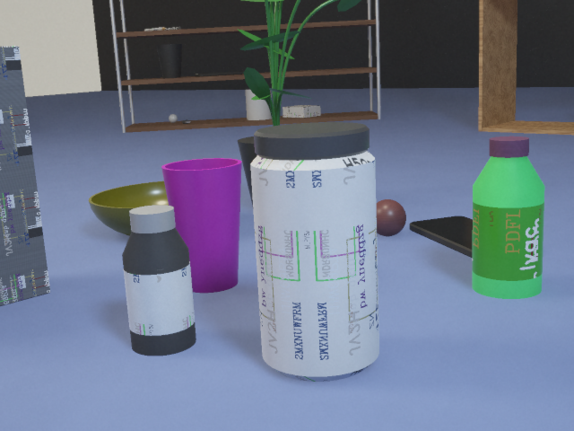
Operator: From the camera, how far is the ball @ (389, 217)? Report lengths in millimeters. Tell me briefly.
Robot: The depth is 746 mm.
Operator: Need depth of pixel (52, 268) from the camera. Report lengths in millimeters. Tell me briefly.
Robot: Depth: 713 mm.
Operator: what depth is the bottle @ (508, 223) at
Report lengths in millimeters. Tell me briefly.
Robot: Depth: 547 mm.
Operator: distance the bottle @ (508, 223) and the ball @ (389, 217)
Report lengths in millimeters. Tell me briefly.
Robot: Around 209 mm, point to point.
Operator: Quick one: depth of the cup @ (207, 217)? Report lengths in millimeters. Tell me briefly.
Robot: Maybe 592 mm.
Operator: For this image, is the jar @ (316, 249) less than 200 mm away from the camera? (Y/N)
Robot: N
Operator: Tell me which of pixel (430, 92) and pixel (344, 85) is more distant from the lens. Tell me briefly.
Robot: It would be pixel (344, 85).
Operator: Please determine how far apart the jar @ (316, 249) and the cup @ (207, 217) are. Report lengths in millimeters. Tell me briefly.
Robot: 199 mm or so.
